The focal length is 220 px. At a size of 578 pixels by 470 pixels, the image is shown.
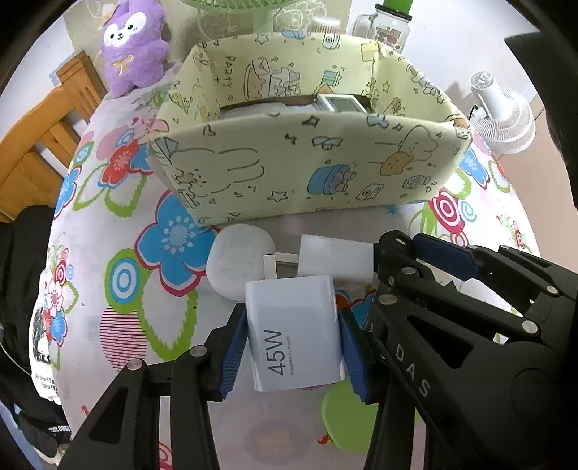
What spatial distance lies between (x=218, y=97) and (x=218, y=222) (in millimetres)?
143

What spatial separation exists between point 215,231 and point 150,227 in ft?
0.213

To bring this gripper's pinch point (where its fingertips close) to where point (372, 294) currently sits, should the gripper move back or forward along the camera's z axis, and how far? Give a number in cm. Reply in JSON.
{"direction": "forward", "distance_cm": 3.0}

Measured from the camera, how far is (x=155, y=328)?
0.469ft

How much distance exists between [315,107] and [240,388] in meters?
0.279

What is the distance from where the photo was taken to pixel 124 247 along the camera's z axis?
0.527 feet

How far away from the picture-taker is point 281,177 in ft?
0.399

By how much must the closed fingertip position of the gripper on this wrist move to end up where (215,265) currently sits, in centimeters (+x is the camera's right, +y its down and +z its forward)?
(-5.1, -2.6, 1.4)

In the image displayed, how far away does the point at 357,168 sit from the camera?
0.397ft

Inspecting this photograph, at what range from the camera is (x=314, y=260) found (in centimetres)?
12.8

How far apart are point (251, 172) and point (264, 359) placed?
9.5cm

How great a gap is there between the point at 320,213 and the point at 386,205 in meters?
0.064

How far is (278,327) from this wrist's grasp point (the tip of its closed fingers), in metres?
0.031

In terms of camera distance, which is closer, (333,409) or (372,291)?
(333,409)

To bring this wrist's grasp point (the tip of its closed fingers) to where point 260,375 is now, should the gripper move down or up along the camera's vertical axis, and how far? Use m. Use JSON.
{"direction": "down", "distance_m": 0.023}

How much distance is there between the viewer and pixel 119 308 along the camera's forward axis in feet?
0.474

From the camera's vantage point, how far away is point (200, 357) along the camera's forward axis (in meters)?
0.069

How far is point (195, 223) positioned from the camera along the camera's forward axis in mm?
162

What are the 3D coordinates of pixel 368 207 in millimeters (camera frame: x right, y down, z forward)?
(68, -39, 183)

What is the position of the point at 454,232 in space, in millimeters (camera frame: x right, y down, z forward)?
(168, -20, 183)

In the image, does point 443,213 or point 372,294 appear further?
point 443,213

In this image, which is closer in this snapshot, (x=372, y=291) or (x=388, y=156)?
(x=388, y=156)

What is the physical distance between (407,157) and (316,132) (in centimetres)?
6.2

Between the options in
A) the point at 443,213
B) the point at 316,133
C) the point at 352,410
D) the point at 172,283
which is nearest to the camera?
the point at 316,133

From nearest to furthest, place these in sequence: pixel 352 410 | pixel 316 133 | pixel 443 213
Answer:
pixel 316 133 → pixel 352 410 → pixel 443 213

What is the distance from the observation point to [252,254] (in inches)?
5.78

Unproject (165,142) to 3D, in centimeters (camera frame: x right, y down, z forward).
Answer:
(-5.8, -5.0, 8.1)
